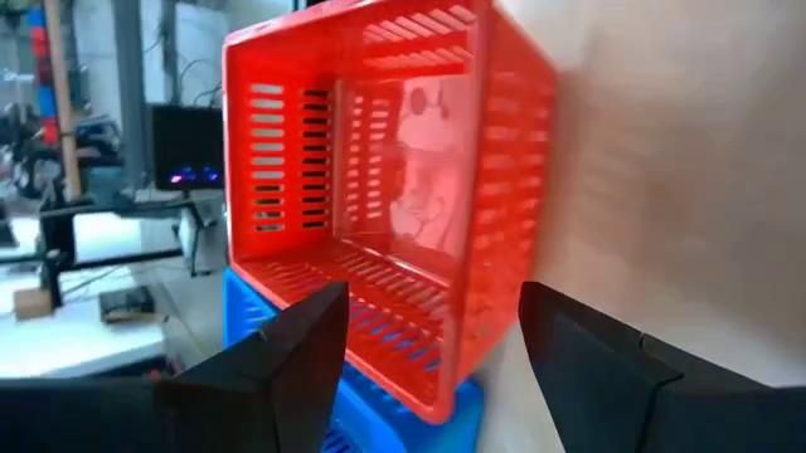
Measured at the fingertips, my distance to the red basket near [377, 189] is 10.5 centimetres.
